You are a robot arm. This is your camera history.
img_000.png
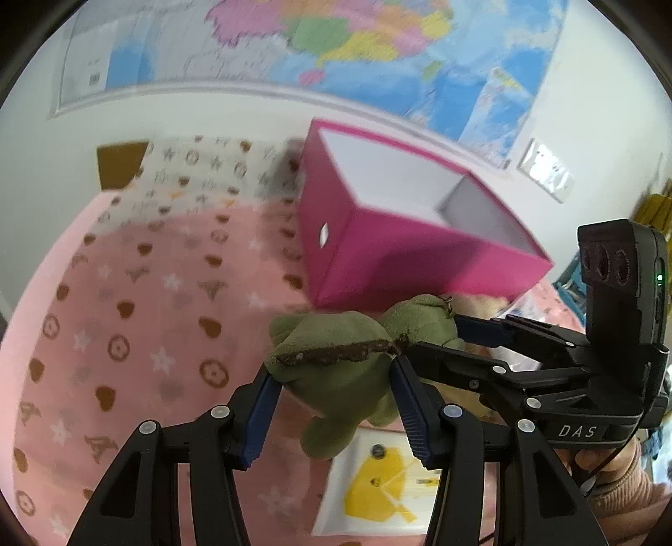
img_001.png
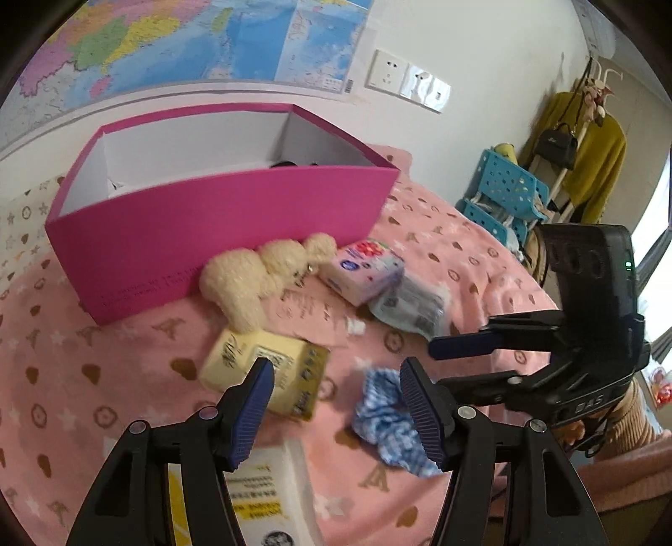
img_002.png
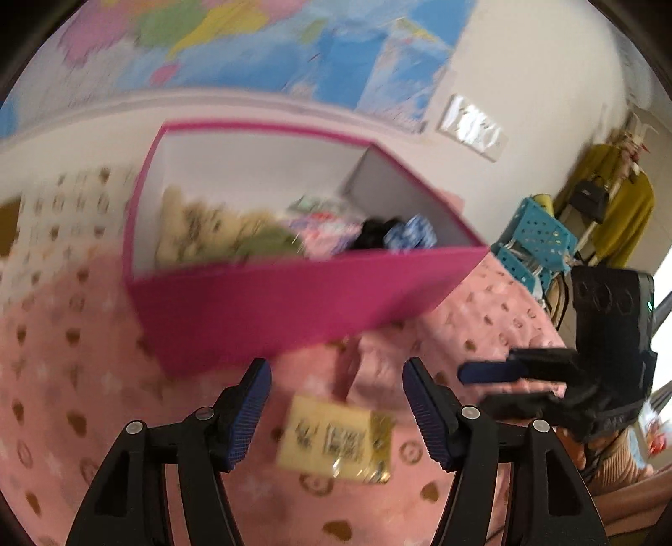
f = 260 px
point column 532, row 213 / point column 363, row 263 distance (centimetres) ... 91
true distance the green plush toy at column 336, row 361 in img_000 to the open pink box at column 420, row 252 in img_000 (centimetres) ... 12
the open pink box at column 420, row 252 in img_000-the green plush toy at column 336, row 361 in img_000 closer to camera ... green plush toy
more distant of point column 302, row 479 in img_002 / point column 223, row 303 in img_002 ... point column 302, row 479 in img_002
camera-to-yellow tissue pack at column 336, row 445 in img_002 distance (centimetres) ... 14
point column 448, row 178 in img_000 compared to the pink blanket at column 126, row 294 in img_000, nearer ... pink blanket at column 126, row 294 in img_000
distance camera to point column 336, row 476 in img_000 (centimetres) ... 13
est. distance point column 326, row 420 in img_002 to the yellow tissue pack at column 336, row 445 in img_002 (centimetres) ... 2
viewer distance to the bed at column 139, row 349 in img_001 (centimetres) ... 15
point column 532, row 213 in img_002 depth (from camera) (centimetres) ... 69
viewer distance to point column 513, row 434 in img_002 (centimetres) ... 6
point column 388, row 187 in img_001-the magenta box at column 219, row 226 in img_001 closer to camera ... magenta box at column 219, row 226 in img_001
